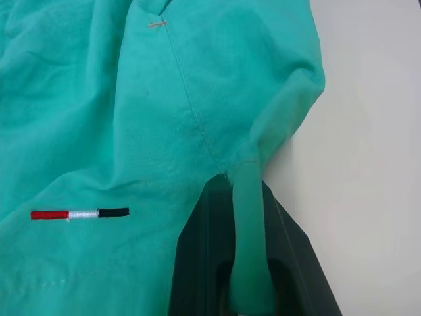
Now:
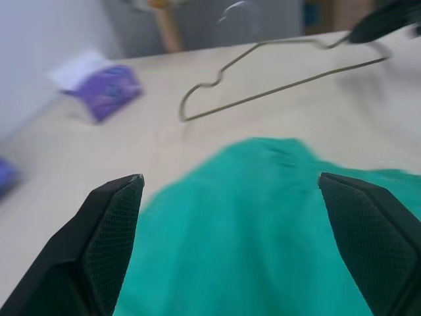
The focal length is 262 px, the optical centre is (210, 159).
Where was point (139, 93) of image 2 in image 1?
out of view
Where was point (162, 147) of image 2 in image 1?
out of view
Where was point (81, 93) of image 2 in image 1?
out of view
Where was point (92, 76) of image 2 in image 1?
out of view
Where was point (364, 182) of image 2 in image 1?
on the gripper
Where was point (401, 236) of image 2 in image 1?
on the gripper
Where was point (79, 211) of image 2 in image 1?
on the gripper
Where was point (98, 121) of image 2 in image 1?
out of view
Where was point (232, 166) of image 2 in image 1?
out of view
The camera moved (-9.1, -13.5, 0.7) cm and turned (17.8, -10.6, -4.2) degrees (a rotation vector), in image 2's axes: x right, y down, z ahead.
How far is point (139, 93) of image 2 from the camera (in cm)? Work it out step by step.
Same point in image 1: out of view, so can't triangulate
Depth ≈ 53.1 cm
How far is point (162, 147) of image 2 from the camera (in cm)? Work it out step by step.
Same point in image 1: out of view, so can't triangulate
Depth ≈ 38.5 cm
